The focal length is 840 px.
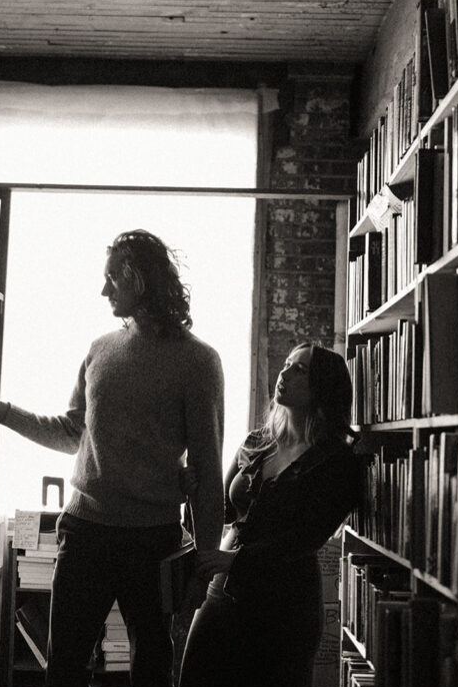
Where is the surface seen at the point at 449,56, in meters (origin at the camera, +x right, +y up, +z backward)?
(0.44, 0.57, -1.73)

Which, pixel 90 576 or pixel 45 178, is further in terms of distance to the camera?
pixel 45 178

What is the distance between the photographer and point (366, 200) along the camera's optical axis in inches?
106

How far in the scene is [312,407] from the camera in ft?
7.85

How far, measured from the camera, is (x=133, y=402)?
225cm

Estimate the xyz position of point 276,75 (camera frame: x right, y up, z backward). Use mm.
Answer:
(193, 1101, -3561)

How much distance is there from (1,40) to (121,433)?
2.00 meters

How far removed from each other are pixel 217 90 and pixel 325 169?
555 millimetres

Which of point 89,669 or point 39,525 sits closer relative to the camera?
point 89,669

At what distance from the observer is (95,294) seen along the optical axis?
11.3 feet

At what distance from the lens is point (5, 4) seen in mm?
3150

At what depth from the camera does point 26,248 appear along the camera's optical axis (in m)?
3.47

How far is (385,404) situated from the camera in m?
2.26

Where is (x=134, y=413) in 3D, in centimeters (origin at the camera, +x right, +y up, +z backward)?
(-25, -19, -225)

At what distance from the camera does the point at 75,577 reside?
219 cm

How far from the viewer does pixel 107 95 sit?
3.54 meters

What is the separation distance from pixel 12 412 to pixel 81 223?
3.84 feet

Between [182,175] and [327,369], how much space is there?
1434 mm

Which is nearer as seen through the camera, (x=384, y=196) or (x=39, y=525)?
(x=384, y=196)

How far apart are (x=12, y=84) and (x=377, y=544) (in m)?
2.46

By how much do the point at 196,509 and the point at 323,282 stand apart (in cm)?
146
